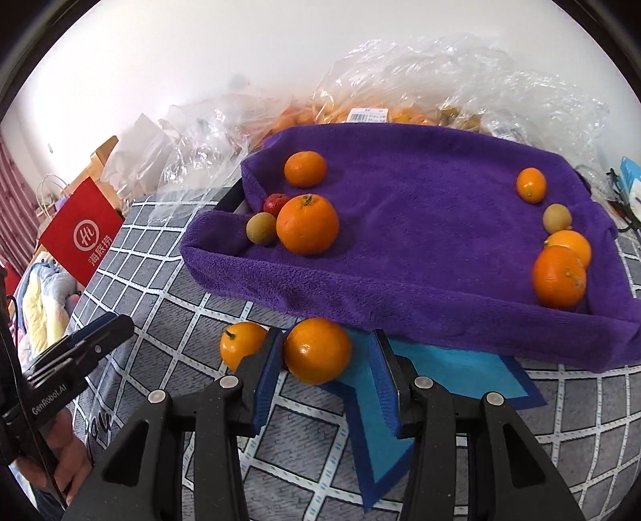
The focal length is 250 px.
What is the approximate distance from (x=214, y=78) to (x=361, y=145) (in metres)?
0.38

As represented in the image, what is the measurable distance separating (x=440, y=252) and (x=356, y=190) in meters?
0.10

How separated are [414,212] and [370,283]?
0.10 metres

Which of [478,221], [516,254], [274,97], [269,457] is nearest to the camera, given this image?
[269,457]

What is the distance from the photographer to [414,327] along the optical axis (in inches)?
4.60

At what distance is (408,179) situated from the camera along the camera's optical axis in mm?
210

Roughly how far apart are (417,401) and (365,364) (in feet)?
0.19

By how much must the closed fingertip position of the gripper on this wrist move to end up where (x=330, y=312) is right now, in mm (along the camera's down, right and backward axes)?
(-15, 2, -2)

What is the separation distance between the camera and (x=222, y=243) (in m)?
0.17

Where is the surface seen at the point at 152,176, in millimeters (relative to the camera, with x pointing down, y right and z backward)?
(-198, -355, -388)

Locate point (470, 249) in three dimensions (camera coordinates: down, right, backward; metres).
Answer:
(-0.017, 0.101, -0.151)

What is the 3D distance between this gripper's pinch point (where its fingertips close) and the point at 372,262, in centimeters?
6.1

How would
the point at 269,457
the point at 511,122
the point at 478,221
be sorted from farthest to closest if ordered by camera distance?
the point at 511,122 → the point at 478,221 → the point at 269,457

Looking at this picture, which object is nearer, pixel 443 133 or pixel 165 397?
pixel 165 397

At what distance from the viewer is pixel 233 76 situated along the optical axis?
0.34 meters

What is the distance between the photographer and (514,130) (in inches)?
7.63

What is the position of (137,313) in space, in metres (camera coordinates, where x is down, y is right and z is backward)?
(0.037, -0.171, -0.175)

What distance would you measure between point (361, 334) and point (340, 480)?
0.08m

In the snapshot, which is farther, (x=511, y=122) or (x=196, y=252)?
(x=511, y=122)

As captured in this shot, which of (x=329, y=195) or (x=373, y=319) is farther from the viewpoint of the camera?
(x=329, y=195)

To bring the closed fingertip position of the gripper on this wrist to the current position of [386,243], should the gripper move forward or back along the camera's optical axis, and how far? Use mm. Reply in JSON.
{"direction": "forward", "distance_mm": 38}

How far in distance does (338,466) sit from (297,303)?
0.300ft

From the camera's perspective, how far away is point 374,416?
109 mm

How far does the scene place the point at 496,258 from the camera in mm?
142

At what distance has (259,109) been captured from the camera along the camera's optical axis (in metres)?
0.30

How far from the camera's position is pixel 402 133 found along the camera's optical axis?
22.4cm

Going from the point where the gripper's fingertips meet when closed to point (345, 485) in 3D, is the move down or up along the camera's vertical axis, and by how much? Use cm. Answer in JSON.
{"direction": "down", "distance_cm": 6.6}
